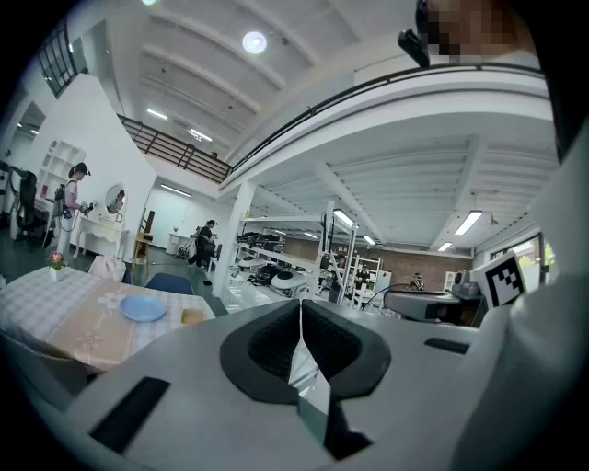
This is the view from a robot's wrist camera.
Please report the distance between the lens and the container at pixel (193, 317). Answer in cm.
=> 57 centimeters
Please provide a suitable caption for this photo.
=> A wide-angle view from a gripper shows a spacious white workshop with an upper balcony, furniture and equipment.
When you look at this picture and think about how far things are from the camera, which would you say is nearer, point (421, 266) or point (201, 285)?
=> point (201, 285)
Checking: how far is point (305, 124) from point (421, 266) in cm?
=> 576 centimeters
Could you tell me how far apart the container at pixel (193, 317) and point (272, 167) really are in cm?
=> 201 centimeters
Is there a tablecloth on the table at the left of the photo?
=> Yes, there is.
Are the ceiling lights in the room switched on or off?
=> The ceiling lights are switched on.
